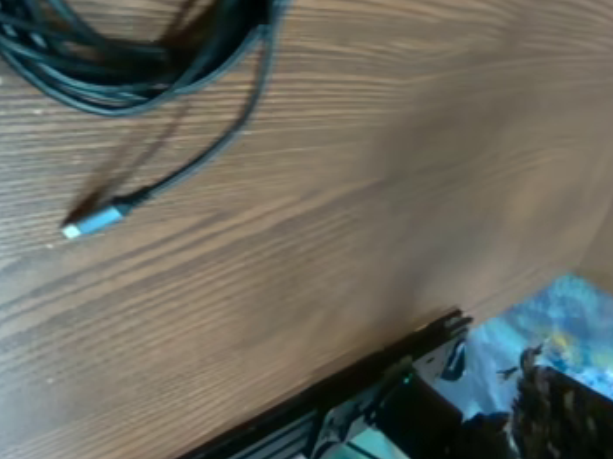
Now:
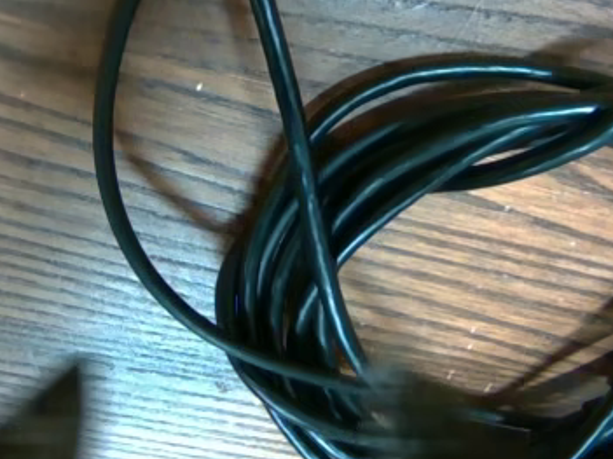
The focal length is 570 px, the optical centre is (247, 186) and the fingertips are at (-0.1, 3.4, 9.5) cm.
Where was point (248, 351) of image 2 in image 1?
out of view
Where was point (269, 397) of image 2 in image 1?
[0, 38]
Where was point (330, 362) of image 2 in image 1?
[40, 18]
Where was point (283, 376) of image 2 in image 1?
[7, 24]
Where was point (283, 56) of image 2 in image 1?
out of view
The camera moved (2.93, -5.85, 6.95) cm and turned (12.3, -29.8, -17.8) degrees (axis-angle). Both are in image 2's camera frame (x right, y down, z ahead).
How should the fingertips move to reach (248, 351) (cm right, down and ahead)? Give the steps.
In image 1: out of view, so can't triangulate
Estimated depth ≈ 12.3 cm
Right of the camera = (x - centre x) · depth / focal length = (248 - 247) · 12.3 / 570 = 0.0 cm
Down from the camera = (y - centre y) · depth / focal length = (351 - 186) · 12.3 / 570 = 3.6 cm
Offset = (right, down, depth) - fingertips = (0.0, 3.6, 12.3) - (-0.1, 3.4, 9.5) = (0.1, 0.2, 2.8) cm
Between the fingers? no
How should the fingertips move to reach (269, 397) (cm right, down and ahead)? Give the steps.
In image 1: (0, 38)
Lens distortion: small
With the camera's turn undone = (0, 38) rotated by (-12.3, 29.8, 17.8) degrees = (343, 152)
Shift in y = 152 - 397 = -245 px
Pixels from centre = 152 - 186 = -34 px
Depth = (focal length · move down - pixels from centre · move ahead) / shift = (570 · (-5.85) - (-34) · 6.95) / (-245) = (-3334.5 - (-236.3)) / (-245) = -3098.2 / (-245) = 12.6 cm
Right of the camera = (x - centre x) · depth / focal length = (269 - 247) · 12.6 / 570 = 0.5 cm
Down from the camera = (y - centre y) · depth / focal length = (397 - 186) · 12.6 / 570 = 4.7 cm
Offset = (right, down, depth) - fingertips = (0.5, 4.7, 12.6) - (-0.1, 3.4, 9.5) = (0.6, 1.3, 3.1) cm
Between the fingers? no
